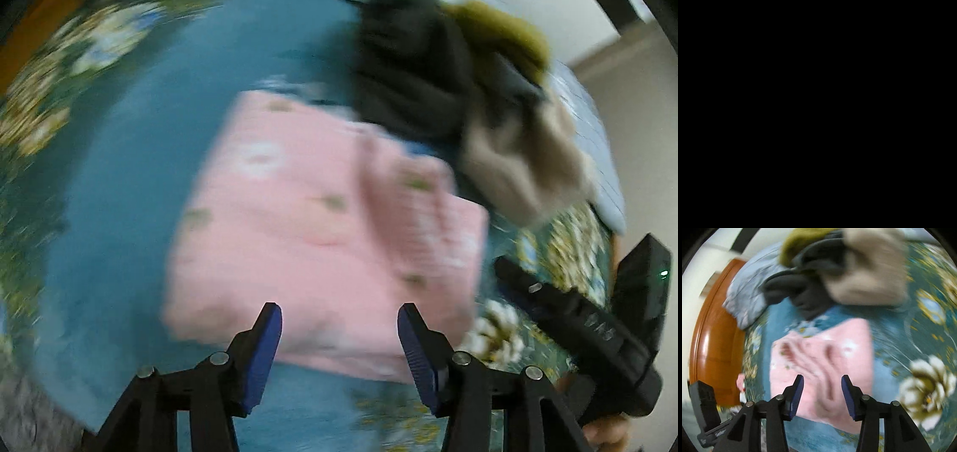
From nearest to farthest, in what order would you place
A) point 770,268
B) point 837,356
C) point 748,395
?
point 837,356 → point 770,268 → point 748,395

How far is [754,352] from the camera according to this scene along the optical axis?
1.804ft

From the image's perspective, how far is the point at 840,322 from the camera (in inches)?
10.47

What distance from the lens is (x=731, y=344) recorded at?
26.06 inches

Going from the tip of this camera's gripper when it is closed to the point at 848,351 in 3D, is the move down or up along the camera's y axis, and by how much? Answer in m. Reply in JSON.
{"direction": "up", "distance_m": 0.031}

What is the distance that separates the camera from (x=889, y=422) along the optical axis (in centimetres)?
4.9

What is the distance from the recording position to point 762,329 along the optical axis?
524 mm

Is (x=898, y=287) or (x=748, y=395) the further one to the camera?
(x=748, y=395)

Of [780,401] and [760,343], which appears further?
[760,343]

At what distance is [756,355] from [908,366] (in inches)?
25.86

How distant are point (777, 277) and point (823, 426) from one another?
39.1cm

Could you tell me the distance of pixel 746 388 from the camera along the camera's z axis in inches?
24.25

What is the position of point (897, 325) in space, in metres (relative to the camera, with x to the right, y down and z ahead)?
(0.164, -0.049, 0.179)

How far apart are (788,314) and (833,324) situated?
0.208 meters

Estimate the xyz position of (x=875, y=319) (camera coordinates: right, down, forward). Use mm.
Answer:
(125, -65, 212)

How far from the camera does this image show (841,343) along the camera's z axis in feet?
0.674

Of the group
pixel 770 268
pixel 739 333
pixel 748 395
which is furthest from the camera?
pixel 739 333

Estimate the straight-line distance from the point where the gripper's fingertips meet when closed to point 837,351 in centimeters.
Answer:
8.9

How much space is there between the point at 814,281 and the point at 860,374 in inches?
9.24

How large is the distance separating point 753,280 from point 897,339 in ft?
2.842

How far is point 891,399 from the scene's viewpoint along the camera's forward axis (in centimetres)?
15.8

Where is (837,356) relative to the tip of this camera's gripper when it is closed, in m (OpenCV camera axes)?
(0.030, -0.021, 0.077)

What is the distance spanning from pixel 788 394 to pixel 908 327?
9.47 inches

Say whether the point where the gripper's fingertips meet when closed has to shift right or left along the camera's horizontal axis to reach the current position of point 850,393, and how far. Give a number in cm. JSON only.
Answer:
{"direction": "right", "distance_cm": 2.5}

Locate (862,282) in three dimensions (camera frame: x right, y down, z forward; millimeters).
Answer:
(72, -115, 149)

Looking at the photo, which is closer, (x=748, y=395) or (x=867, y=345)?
(x=867, y=345)

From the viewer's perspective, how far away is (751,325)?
0.699 meters
